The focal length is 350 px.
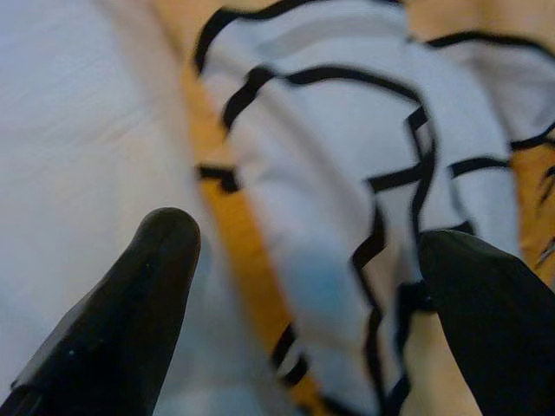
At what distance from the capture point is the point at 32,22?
0.413ft

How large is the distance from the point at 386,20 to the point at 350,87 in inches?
1.31

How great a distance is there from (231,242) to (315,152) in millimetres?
37

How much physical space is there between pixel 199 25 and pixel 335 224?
75mm

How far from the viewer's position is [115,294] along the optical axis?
0.210ft

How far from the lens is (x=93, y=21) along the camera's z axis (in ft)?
0.436

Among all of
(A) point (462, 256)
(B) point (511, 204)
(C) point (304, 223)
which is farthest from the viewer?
(B) point (511, 204)

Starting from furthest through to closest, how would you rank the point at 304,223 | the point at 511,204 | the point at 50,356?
the point at 511,204 > the point at 304,223 > the point at 50,356

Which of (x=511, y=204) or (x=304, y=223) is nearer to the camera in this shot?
(x=304, y=223)

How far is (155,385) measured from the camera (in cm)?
7.4

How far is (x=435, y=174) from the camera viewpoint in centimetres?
12.1

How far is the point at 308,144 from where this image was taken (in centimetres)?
10.4

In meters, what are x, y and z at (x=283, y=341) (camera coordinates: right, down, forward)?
(0.001, 0.041, 0.108)

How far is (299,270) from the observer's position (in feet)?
0.342

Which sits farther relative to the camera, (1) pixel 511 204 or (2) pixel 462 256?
(1) pixel 511 204

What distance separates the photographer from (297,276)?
0.105 meters

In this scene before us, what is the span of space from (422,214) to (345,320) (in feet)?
0.145

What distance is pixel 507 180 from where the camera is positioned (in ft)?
0.453

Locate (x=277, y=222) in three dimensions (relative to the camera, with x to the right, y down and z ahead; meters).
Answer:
(-0.001, 0.004, 0.104)

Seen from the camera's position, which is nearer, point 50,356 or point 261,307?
point 50,356

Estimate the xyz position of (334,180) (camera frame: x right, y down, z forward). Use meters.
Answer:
(0.016, -0.009, 0.105)

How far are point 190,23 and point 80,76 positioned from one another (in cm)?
4.5

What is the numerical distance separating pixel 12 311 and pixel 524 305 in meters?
0.118
